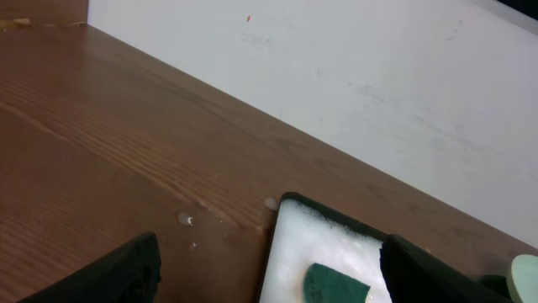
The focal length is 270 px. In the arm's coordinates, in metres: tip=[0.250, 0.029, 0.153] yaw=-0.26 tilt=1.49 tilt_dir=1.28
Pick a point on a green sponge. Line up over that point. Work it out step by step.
Green sponge: at (329, 287)
Where the gripper would land: below the image
Error right in the image ~ 0.123 m
Error up in the image ~ 0.096 m
Image right, in the arm's axes = (cos(yaw), sin(yaw)) = (cos(-0.26), sin(-0.26)) = (0.966, -0.257)
Image up, in the arm's axes = (-sin(yaw), cos(yaw)) = (0.257, 0.966)
Move = error right * image right + error up * image up = 0.123 * (0.966, -0.257) + 0.096 * (0.257, 0.966) = (0.143, 0.061) m
Goal = tip + move = (0.250, 0.029) + (0.143, 0.061) = (0.393, 0.090) m
Length of the move = sqrt(0.143**2 + 0.061**2) = 0.155 m
Lined up before moving (within 0.02 m)? 0.155 >= 0.02, so no
